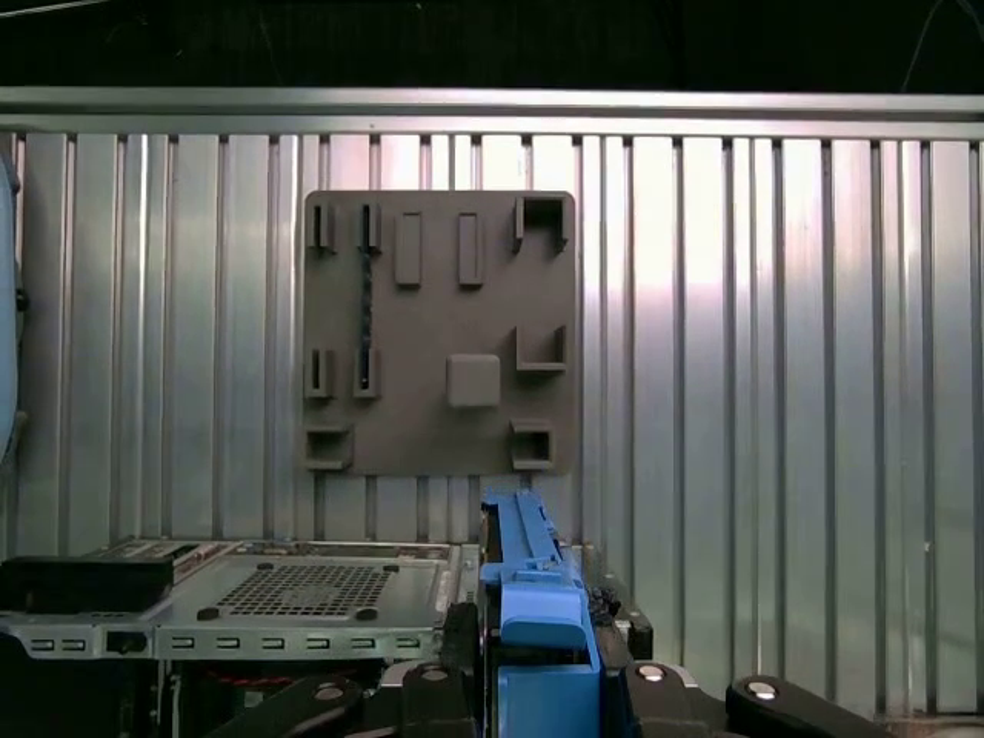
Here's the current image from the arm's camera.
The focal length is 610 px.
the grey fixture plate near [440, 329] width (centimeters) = 20.9
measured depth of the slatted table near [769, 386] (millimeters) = 474
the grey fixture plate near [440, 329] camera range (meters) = 0.462
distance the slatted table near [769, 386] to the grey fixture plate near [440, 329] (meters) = 0.260
